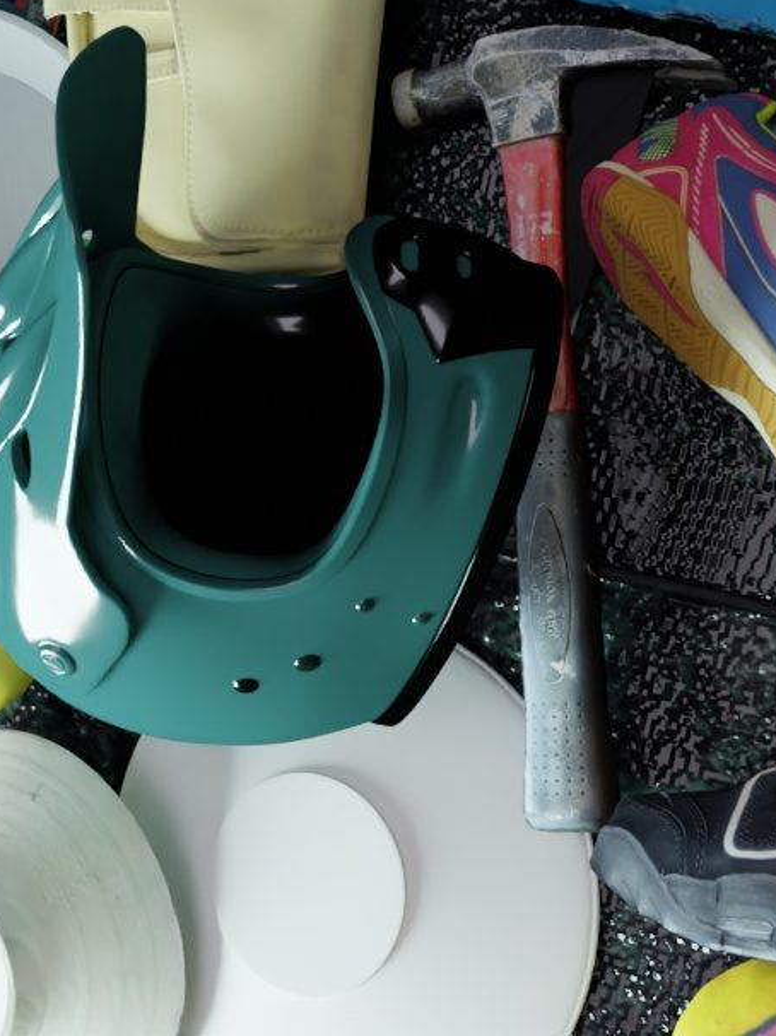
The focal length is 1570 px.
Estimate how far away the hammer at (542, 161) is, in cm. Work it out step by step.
Edges: (669, 38), (537, 831)
Real size across the view ≈ 32.2 cm
Apparent size = √((669 - 537)² + (831 - 38)²) = 804 px
Depth = focal length · real size / apparent size = 1570 · 32.2 / 804 = 62.9 cm
